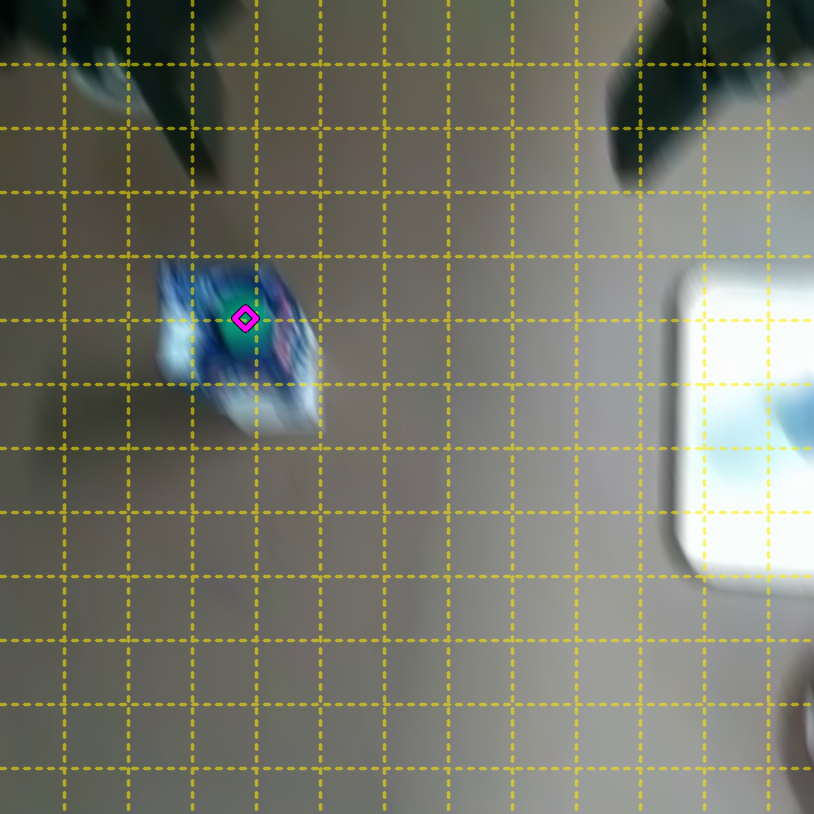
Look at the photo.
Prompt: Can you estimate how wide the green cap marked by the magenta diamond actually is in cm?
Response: 3.3

